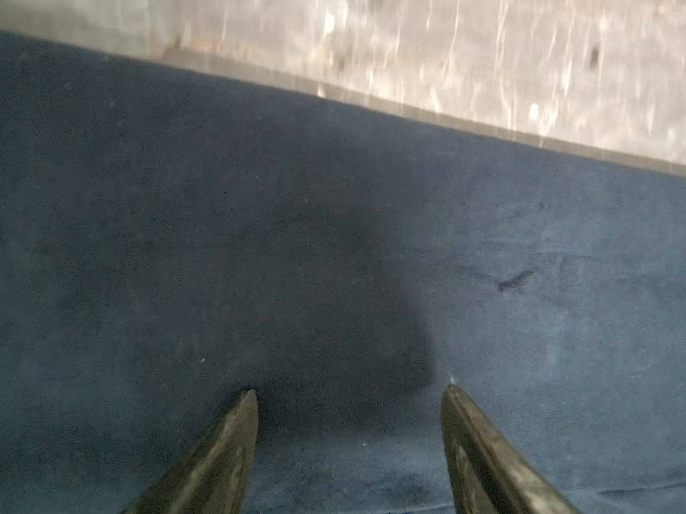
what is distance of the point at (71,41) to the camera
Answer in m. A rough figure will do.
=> It's roughly 0.09 m from the lens.
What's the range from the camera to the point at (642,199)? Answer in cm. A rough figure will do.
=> 13 cm from the camera.
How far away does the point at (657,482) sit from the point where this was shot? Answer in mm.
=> The depth is 126 mm.
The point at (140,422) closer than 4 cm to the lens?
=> Nope
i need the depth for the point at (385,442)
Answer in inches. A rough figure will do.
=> I'd estimate 4 in.
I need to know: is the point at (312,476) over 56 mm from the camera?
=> Yep
